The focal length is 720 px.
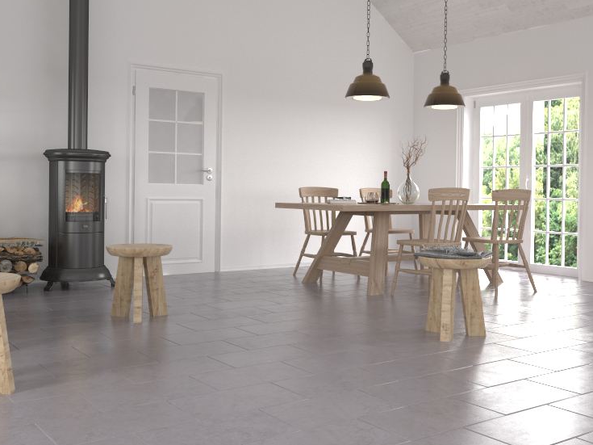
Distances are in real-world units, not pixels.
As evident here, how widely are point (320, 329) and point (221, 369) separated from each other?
1115 mm

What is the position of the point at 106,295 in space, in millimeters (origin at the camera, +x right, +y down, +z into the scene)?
(-1508, 583, 5786)

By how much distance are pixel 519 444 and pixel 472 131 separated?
21.2 ft

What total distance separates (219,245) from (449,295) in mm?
3810

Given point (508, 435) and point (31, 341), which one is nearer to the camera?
point (508, 435)

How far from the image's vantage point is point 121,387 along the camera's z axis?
3.15 m

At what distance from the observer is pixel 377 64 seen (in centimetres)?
867

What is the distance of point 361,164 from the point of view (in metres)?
8.59

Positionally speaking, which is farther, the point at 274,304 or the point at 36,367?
the point at 274,304

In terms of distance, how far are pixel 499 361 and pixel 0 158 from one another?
15.2 feet

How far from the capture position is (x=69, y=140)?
20.4 ft

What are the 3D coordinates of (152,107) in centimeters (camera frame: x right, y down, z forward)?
(-142, -113, 708)

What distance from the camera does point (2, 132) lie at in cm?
629

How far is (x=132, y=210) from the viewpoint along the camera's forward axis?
7.02 metres

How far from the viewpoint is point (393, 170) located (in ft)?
29.2

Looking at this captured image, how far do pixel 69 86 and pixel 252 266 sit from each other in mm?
2711

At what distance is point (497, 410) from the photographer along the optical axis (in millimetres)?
2829

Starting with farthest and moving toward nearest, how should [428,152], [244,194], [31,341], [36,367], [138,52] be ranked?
[428,152] > [244,194] > [138,52] > [31,341] > [36,367]

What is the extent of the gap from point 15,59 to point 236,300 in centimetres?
293

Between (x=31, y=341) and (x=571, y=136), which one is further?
(x=571, y=136)

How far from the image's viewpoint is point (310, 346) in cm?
397

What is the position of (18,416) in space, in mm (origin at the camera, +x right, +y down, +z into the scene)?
(-1040, 723, 2747)

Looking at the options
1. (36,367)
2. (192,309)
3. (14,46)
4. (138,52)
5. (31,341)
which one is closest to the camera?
(36,367)
